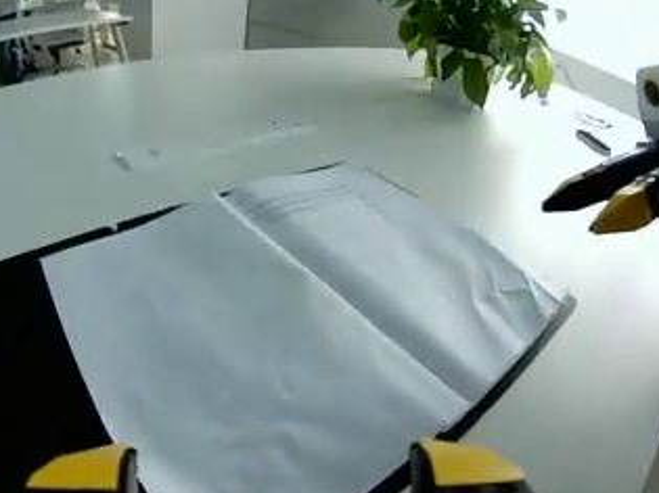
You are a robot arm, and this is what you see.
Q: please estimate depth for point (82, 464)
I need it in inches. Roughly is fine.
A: 3 inches
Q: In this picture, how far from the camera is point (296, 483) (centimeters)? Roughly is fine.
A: 20 centimeters
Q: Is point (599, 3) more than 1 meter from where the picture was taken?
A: yes
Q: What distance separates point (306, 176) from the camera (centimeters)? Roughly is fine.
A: 48 centimeters
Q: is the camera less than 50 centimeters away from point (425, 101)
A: no
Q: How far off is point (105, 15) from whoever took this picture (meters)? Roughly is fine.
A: 2.09 meters
